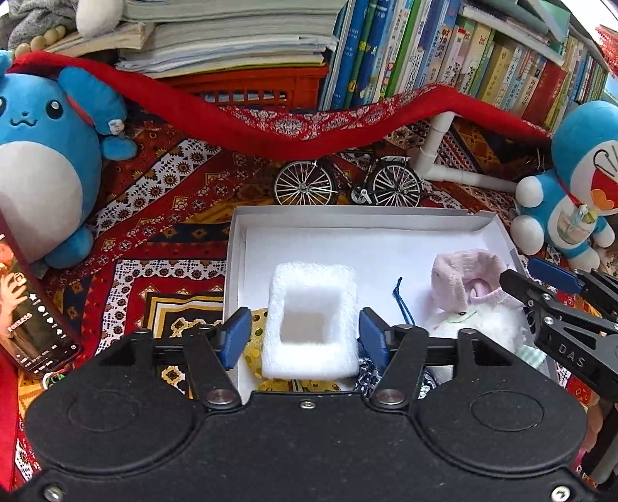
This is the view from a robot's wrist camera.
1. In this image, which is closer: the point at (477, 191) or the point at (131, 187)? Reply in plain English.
Between the point at (477, 191) and the point at (131, 187), the one more in the foreground is the point at (131, 187).
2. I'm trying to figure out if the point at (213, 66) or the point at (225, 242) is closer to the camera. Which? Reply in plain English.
Between the point at (225, 242) and the point at (213, 66), the nearer to the camera turns out to be the point at (213, 66).
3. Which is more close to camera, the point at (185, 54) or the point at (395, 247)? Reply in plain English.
Of the point at (185, 54) and the point at (395, 247), the lower depth value goes to the point at (185, 54).
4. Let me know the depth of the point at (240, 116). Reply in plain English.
From the lens, the point at (240, 116) is about 25.9 centimeters away.
